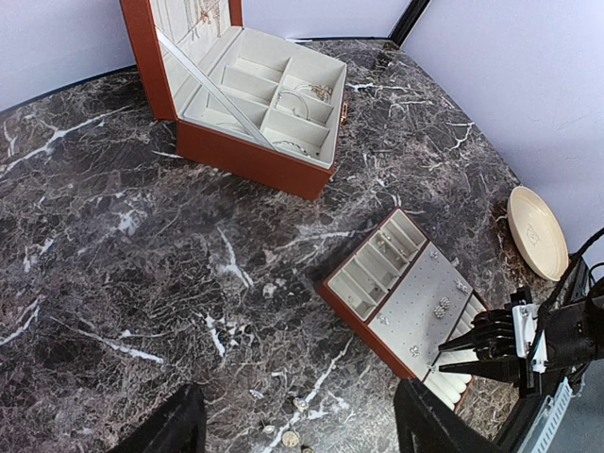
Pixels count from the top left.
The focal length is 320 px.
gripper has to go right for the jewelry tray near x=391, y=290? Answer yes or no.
yes
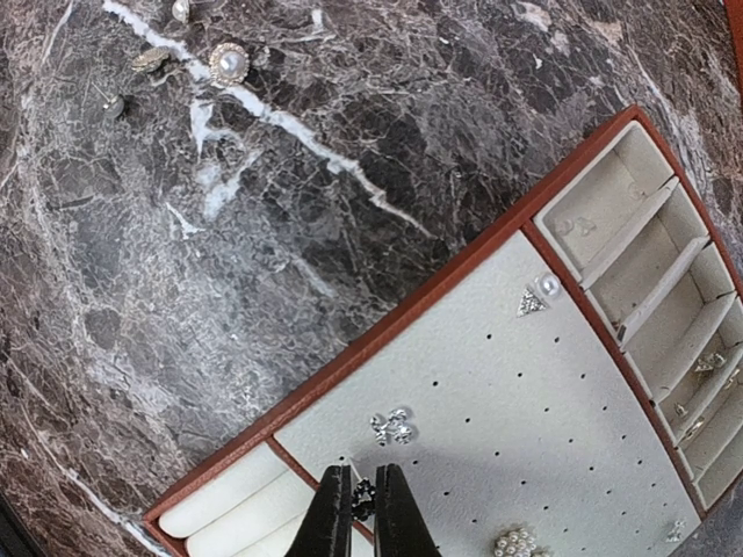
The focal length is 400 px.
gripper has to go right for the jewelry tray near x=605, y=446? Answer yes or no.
yes
